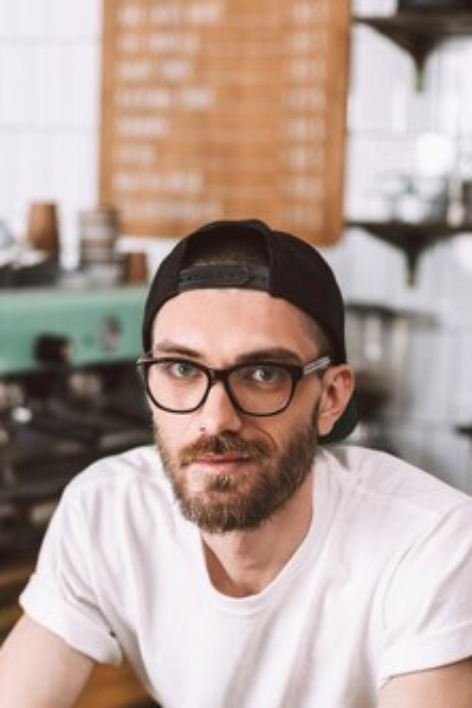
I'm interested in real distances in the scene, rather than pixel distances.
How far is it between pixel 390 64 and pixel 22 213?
1.21 metres

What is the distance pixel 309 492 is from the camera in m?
2.20

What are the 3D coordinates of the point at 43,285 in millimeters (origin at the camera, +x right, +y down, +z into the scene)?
(-453, -160, 4060)

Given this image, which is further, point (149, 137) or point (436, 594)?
point (149, 137)

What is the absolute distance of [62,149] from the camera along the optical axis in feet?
16.1

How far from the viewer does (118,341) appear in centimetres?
409

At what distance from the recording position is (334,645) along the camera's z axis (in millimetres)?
2139

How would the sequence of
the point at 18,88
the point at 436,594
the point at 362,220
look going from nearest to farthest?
the point at 436,594, the point at 362,220, the point at 18,88

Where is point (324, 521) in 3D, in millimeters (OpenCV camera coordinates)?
(112, 213, 2178)

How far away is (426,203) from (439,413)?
56 cm

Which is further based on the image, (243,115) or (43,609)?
(243,115)

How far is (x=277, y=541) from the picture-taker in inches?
85.5

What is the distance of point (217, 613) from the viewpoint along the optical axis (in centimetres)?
216

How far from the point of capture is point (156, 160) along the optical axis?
15.6 ft

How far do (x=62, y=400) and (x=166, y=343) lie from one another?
75.6 inches

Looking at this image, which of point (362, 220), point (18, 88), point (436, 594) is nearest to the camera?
point (436, 594)

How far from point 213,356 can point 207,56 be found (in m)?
2.77

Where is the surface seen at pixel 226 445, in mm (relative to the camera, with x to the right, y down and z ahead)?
(-11, 108, 2038)

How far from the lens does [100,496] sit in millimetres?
2294

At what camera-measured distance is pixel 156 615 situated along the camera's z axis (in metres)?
2.22

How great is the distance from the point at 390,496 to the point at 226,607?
25 centimetres

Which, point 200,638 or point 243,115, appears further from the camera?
point 243,115

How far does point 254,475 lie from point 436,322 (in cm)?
237
